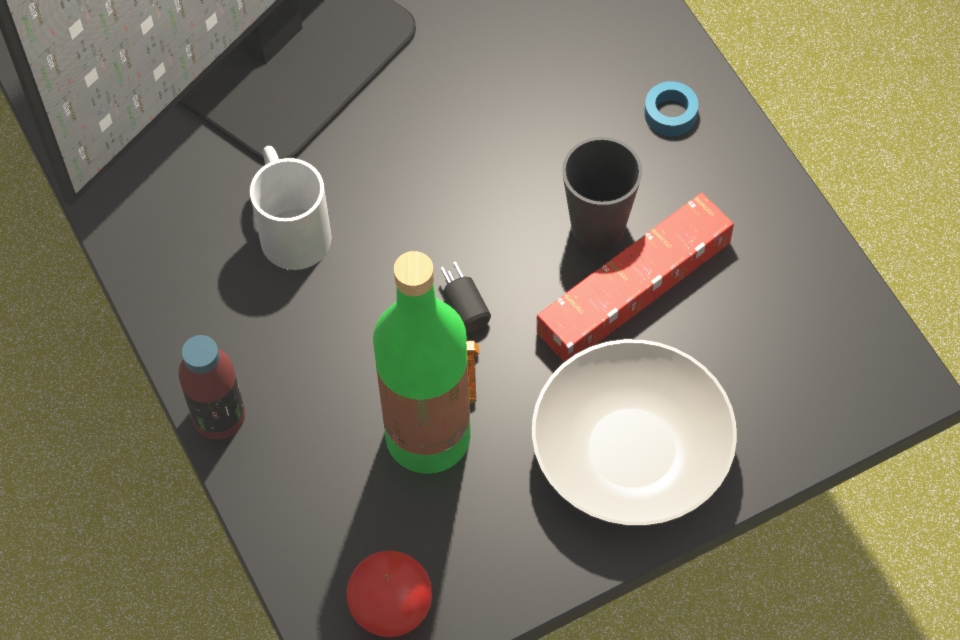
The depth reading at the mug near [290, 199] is 6.3 ft.
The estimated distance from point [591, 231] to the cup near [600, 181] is 0.2 ft.
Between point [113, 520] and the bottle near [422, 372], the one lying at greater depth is point [113, 520].
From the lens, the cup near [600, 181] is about 6.3 ft away.
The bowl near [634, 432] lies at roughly 6.0 ft from the camera.
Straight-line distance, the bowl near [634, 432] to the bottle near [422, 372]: 0.9 ft.
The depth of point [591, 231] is 6.2 ft.
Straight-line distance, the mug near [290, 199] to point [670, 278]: 1.2 ft.
